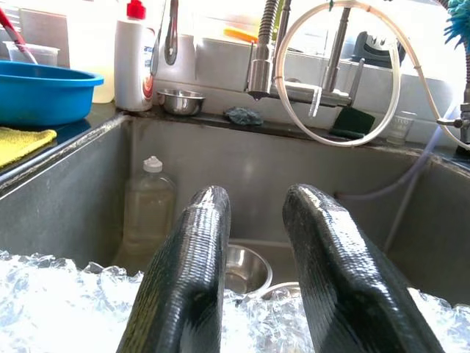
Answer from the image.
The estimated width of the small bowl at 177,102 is 73 millimetres.
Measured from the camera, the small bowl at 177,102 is 491 millimetres away.
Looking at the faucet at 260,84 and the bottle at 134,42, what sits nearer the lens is the faucet.
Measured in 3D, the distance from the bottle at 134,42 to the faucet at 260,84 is 257 millimetres.
